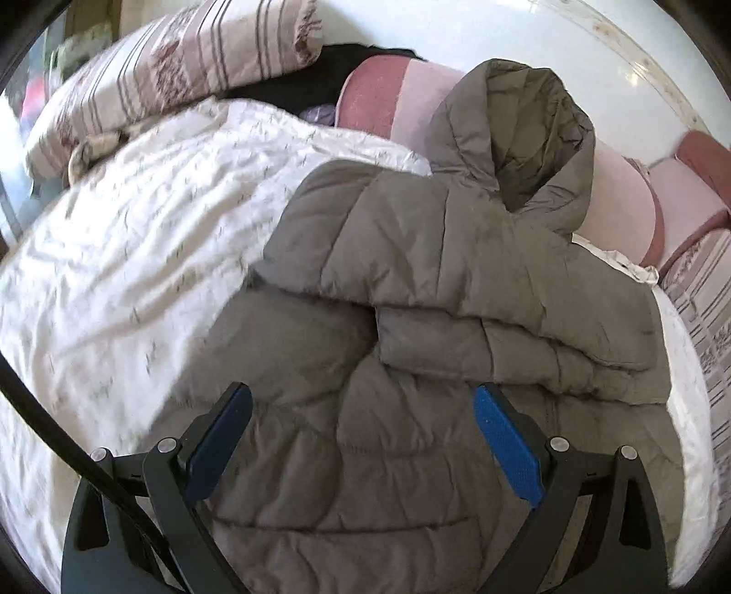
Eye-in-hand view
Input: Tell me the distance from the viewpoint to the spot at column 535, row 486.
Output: Looks like 2.1 in.
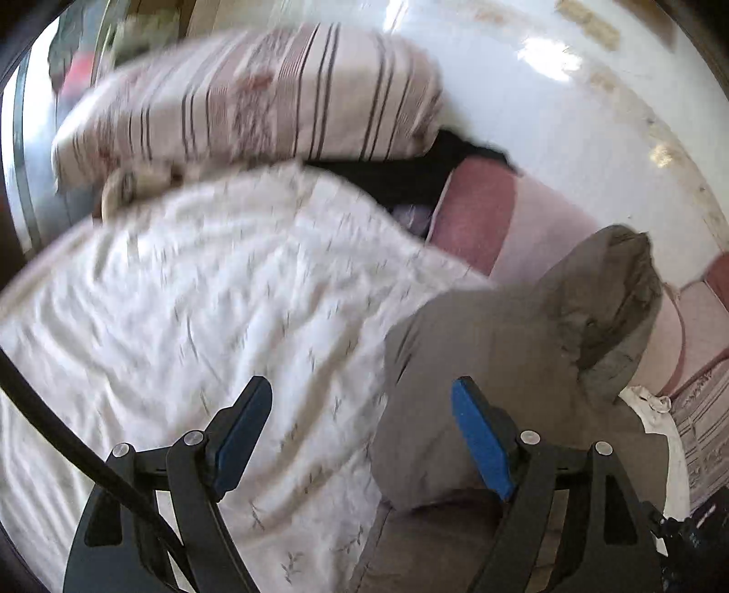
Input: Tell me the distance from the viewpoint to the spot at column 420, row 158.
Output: Looks like 17.3 in.
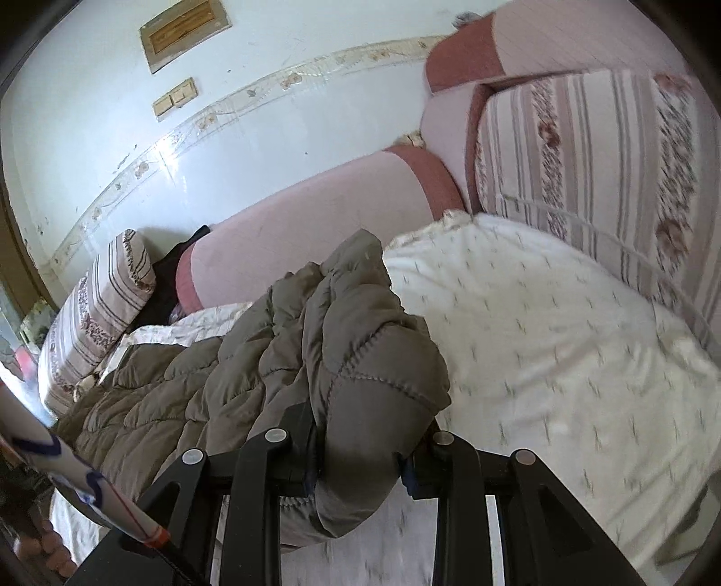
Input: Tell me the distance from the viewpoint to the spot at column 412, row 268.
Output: Looks like 20.5 in.
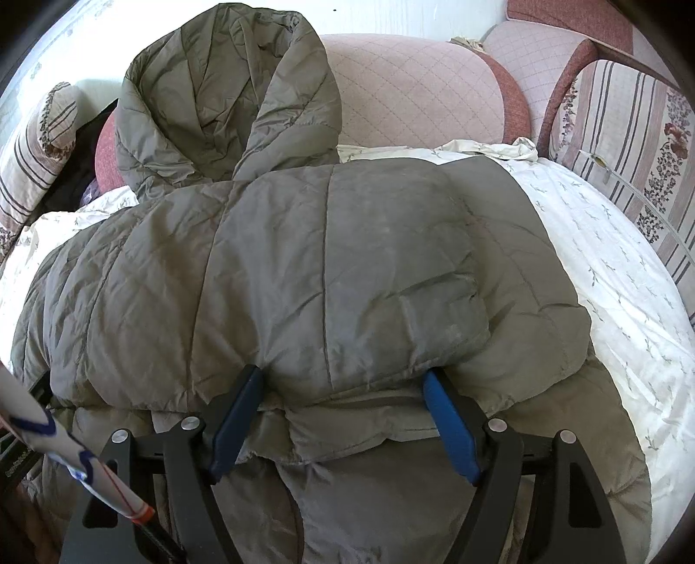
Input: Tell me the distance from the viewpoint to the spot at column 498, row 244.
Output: Looks like 5.2 in.
